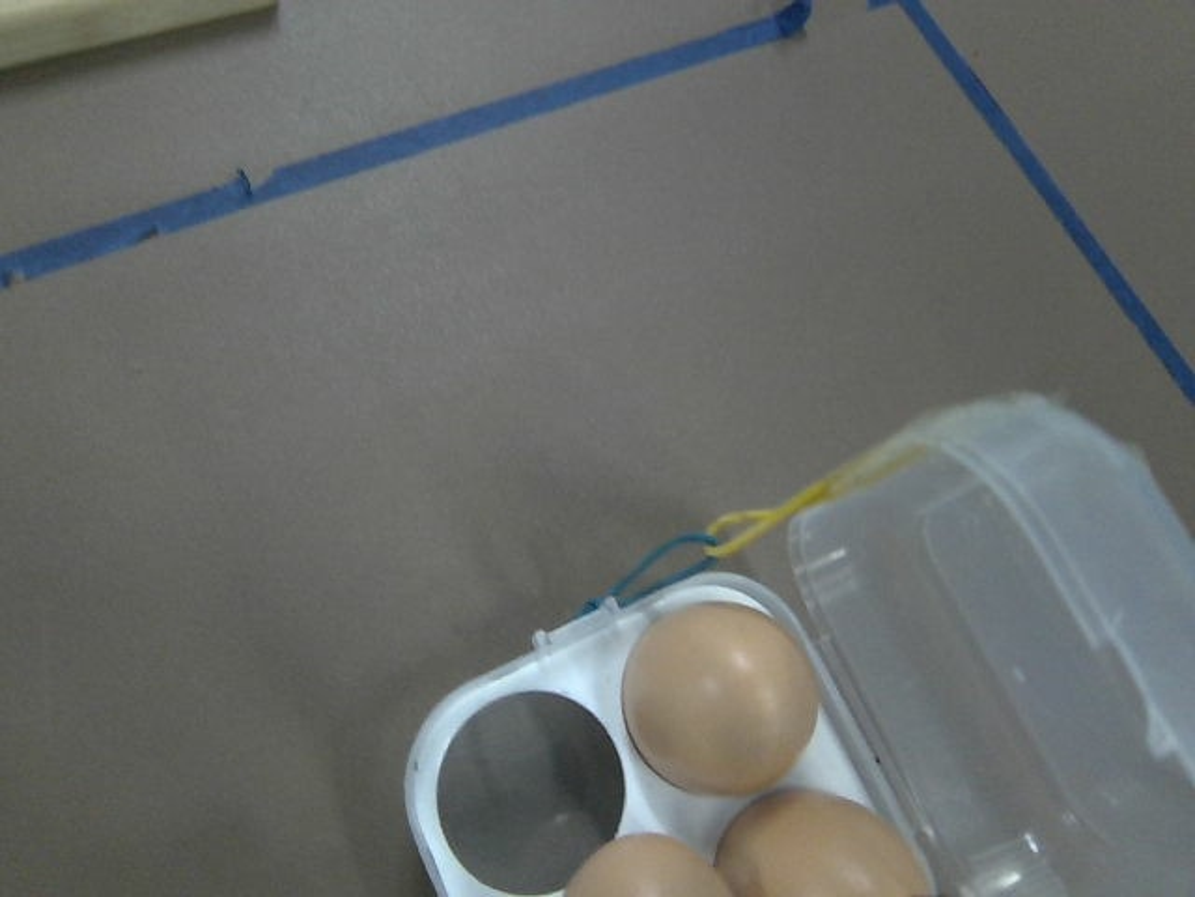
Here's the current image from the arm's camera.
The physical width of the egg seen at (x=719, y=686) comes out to 4.4cm.
